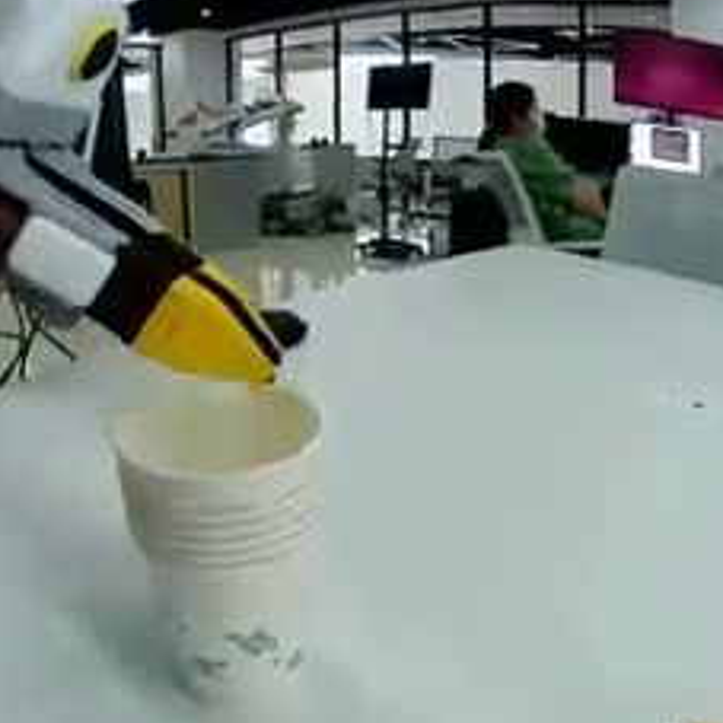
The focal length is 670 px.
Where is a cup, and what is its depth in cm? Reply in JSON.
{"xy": [195, 501], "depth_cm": 19.4}
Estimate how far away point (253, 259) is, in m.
4.652
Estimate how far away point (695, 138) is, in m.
2.374
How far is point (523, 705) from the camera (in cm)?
24.9
